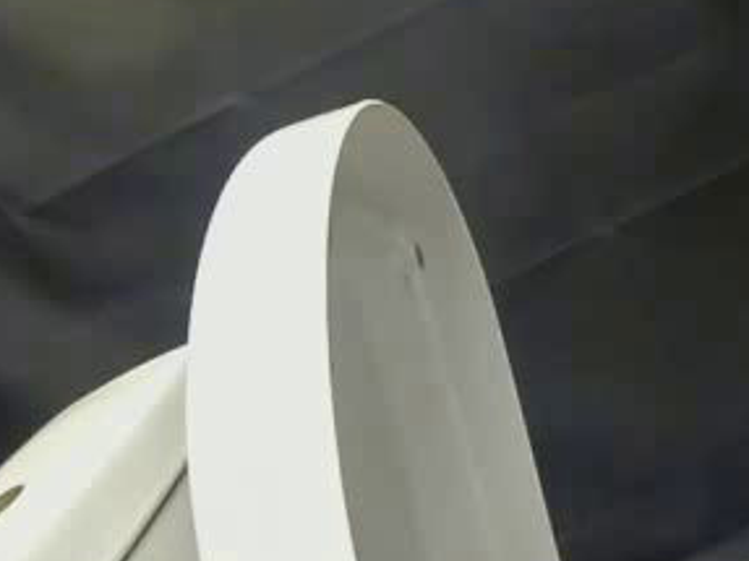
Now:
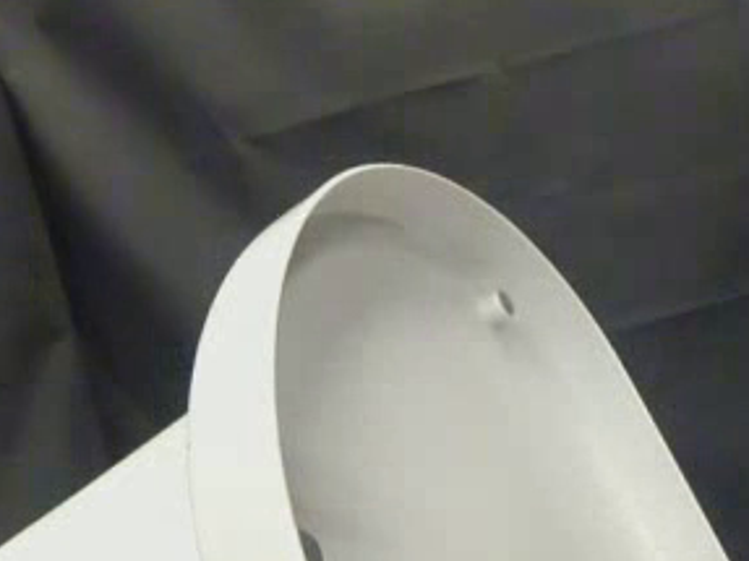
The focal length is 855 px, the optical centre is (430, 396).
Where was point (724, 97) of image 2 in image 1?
[467, 83]
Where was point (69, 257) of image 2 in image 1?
out of view
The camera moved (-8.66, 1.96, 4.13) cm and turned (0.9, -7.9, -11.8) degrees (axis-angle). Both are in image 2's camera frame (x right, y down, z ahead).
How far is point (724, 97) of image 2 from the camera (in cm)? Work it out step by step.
In image 1: (467, 83)
Lens distortion: too large to triangulate
Depth by eye: about 93.4 cm
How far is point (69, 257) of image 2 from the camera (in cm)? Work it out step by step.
In image 1: out of view, so can't triangulate
Depth by eye: about 97.4 cm
